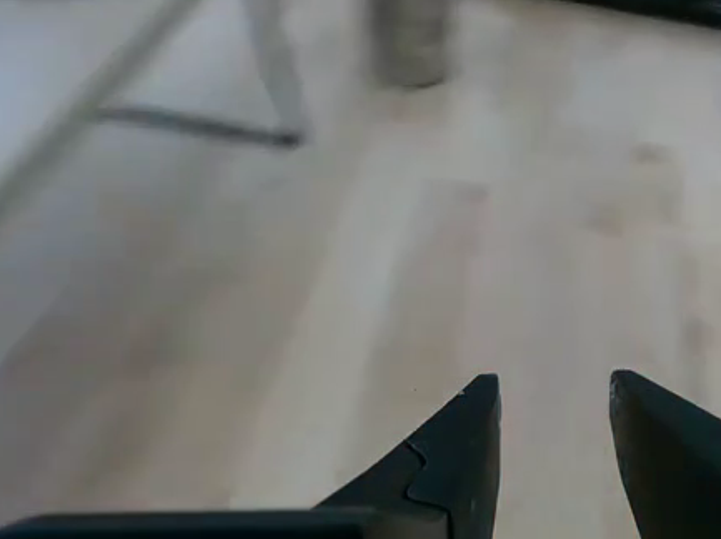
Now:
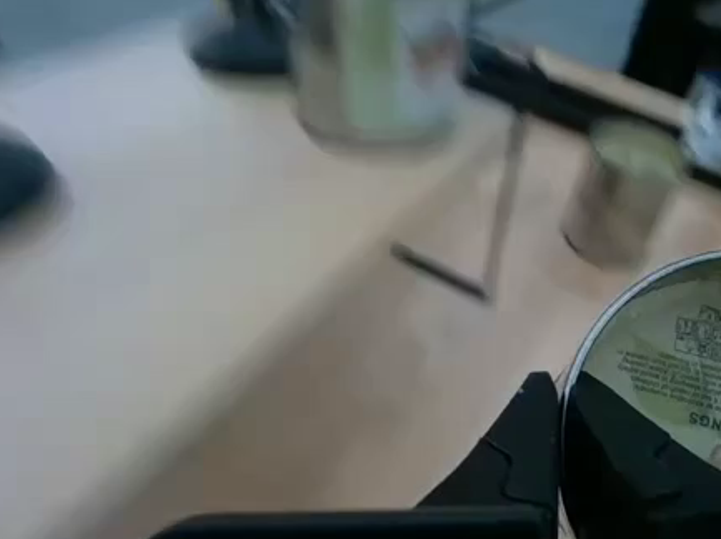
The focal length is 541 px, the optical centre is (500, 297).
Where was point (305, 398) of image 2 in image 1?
[139, 278]
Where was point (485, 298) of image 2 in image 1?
[294, 143]
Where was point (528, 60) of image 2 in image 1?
out of view
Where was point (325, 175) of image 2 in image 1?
[21, 22]
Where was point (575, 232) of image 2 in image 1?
[375, 60]
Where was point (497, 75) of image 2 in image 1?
out of view
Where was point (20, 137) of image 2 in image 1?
out of view
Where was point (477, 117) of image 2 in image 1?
out of view
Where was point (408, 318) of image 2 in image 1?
[225, 182]
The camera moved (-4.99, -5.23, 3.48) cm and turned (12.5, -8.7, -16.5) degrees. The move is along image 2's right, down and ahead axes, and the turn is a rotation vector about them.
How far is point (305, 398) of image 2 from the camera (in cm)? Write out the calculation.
In image 1: (139, 278)
Lens distortion: small
With the camera's turn undone = (139, 278) rotated by (-12.5, 8.7, 16.5) degrees = (250, 309)
Disparity in y = 309 - 398 = -89 px
Pixels from centre = 309 - 297 = 12 px
Depth = (focal length × move down - pixels from centre × move ahead) / disparity = (541 × (-5.23) - 12 × 3.48) / (-89) = (-2829.43 - 41.76) / (-89) = -2871.19 / (-89) = 32.3 cm
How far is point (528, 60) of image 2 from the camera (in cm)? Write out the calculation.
In image 1: out of view, so can't triangulate
Estimated depth ≈ 69.6 cm
